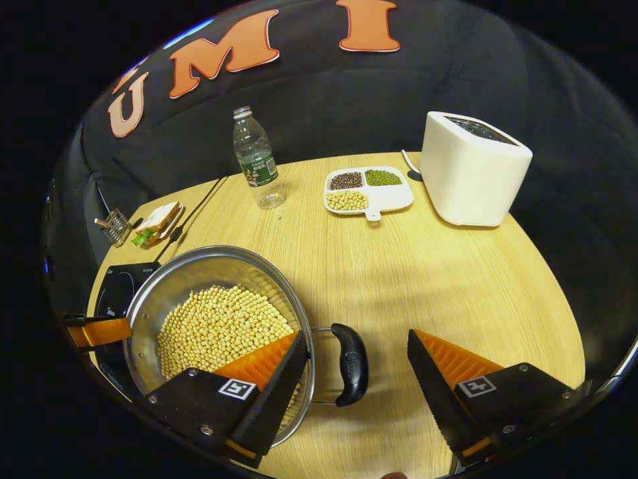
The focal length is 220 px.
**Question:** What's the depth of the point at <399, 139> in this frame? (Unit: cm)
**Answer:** Maybe 52.4cm.

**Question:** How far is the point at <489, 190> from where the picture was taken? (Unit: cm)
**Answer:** The camera is 21.1cm from the point at <489, 190>.

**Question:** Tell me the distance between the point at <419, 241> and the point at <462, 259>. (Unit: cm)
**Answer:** The distance is about 7.0cm.

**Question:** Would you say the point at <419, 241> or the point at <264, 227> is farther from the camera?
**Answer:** I'd go with the point at <264, 227>.

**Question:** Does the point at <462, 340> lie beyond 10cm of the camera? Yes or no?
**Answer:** Yes

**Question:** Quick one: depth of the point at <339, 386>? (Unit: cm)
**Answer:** 16.3cm, roughly.

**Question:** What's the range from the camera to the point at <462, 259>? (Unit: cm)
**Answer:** Somewhere near 24.0cm.

